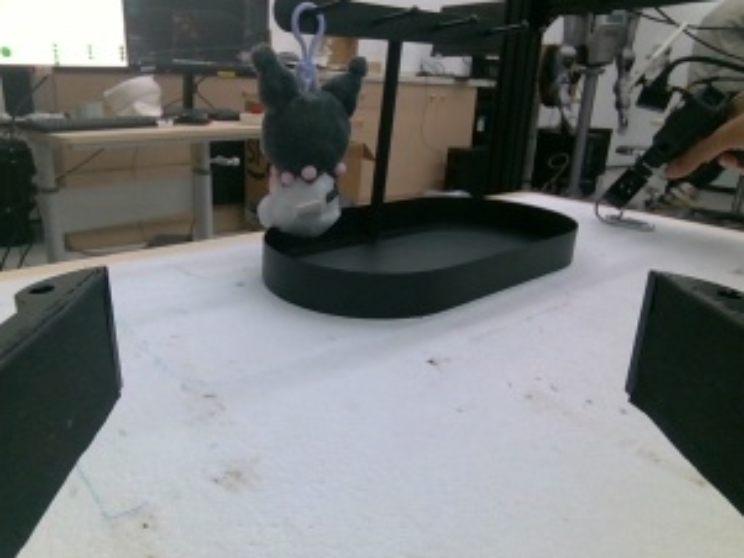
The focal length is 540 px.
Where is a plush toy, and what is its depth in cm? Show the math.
Location: (305, 132)
Opposite edges: (287, 231), (306, 81)
Apparent size = sqrt((306 - 287)^2 + (231 - 81)^2) = 151 px
Actual size ≈ 10.5 cm
Distance from the camera = focal length * actual size / apparent size = 540 * 10.5 / 151 = 37.5 cm
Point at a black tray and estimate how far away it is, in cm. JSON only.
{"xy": [456, 248], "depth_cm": 48.2}
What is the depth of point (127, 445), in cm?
20.9
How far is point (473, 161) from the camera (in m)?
3.299
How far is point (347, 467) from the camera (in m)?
0.202
